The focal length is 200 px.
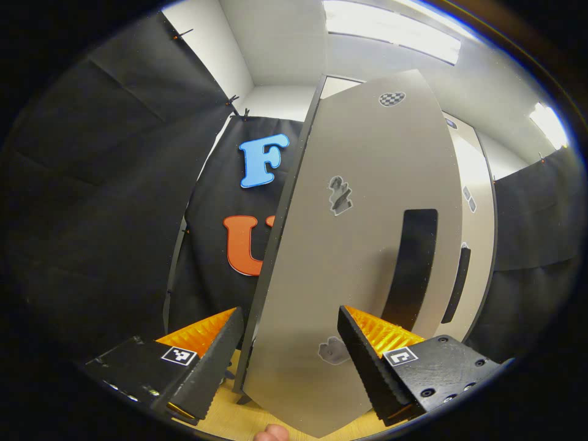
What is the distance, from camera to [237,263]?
71.4 centimetres

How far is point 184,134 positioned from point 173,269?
0.678 metres

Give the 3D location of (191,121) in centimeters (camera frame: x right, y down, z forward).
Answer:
(-44.2, -48.8, 66.1)

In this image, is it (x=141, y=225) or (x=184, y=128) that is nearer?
(x=141, y=225)

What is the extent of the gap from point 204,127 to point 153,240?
621 mm

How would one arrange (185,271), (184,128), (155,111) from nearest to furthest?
(155,111)
(184,128)
(185,271)

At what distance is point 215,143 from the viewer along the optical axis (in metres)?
0.870

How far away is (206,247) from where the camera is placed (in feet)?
2.442

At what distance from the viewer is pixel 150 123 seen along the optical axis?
461 mm

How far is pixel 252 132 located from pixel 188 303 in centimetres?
93.8

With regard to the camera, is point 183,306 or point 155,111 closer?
point 155,111

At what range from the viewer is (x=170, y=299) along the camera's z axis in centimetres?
73.7

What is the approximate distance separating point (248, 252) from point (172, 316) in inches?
23.09

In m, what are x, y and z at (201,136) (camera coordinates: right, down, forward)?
(-0.430, -0.446, 0.760)

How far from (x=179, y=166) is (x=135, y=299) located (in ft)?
2.083

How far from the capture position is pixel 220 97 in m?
0.784

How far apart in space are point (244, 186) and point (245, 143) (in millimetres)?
239

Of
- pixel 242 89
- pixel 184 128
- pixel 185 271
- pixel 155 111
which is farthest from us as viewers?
pixel 242 89

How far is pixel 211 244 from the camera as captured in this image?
743mm

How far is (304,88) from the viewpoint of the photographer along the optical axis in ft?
6.013

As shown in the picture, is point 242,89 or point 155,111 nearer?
point 155,111

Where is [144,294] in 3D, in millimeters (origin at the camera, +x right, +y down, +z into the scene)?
(-589, 328, 549)

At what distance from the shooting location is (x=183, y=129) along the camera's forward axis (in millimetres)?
636
